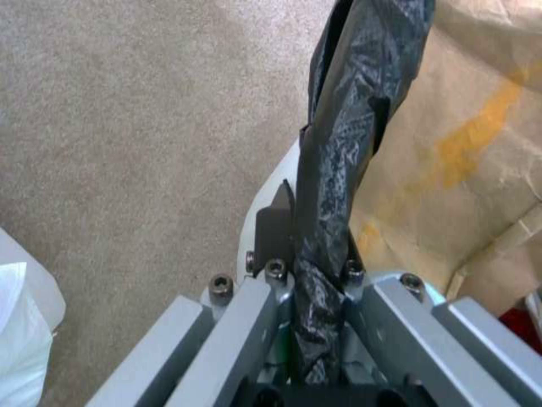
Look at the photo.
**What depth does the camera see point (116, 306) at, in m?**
around 0.333 m

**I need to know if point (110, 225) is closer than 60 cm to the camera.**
yes

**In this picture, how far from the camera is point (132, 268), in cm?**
around 35.0 cm

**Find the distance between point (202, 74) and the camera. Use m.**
around 0.451 m

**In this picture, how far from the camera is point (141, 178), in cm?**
around 37.8 cm

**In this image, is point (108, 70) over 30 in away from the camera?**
no

